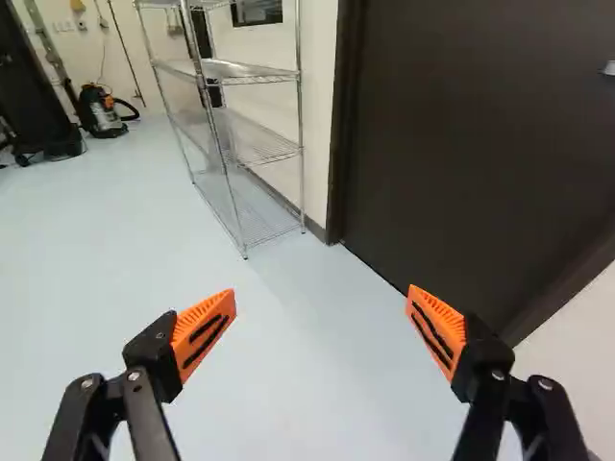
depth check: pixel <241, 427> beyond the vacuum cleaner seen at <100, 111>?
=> No
